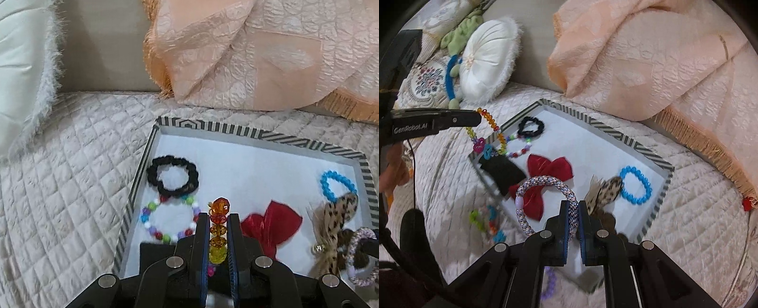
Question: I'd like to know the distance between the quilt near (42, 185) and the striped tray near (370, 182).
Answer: 51 cm.

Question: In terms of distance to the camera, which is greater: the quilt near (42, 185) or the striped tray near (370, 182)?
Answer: The quilt.

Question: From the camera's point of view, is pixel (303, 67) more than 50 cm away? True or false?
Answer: False.

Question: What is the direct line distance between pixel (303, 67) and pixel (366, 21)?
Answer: 14 cm.

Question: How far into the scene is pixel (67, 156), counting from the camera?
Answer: 32 cm.

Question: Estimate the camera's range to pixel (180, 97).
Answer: 37 cm.

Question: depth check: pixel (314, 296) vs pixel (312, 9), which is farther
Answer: Pixel (312, 9).

